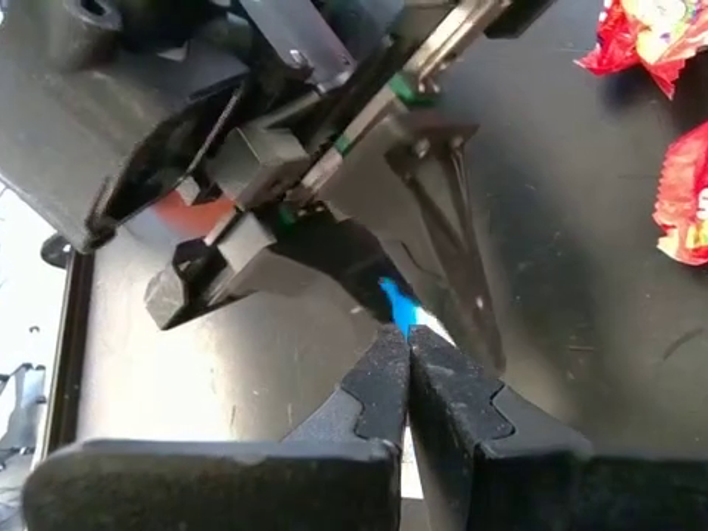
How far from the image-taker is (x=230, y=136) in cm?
13.3

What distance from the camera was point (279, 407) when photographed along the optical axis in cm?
29.3

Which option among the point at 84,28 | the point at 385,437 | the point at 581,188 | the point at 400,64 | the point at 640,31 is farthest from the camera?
the point at 581,188

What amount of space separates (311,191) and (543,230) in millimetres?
115

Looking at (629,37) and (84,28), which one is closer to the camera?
(84,28)

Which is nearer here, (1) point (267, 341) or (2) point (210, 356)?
(1) point (267, 341)

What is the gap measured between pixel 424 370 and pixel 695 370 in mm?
135

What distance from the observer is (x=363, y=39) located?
0.142m

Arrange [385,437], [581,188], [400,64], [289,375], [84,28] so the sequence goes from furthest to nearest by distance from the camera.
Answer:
[289,375]
[581,188]
[400,64]
[84,28]
[385,437]

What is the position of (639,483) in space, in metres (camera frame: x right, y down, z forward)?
(0.020, 0.015, 0.034)

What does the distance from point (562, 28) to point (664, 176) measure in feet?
0.334

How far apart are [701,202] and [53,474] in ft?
0.618

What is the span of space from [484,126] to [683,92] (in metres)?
0.086

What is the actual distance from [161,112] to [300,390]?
0.215 m

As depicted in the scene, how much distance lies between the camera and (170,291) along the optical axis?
0.177 m

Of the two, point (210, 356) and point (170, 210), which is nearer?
point (210, 356)

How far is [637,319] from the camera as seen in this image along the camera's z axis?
0.179 meters

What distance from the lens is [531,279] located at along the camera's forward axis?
0.210 metres

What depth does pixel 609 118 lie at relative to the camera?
0.677 feet

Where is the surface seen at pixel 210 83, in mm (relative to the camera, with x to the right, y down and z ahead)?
(-33, -41, 108)

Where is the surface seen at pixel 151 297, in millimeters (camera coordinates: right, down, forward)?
(-81, 13, 188)

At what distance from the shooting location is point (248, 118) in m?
0.136

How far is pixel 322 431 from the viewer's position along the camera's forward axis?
0.062m
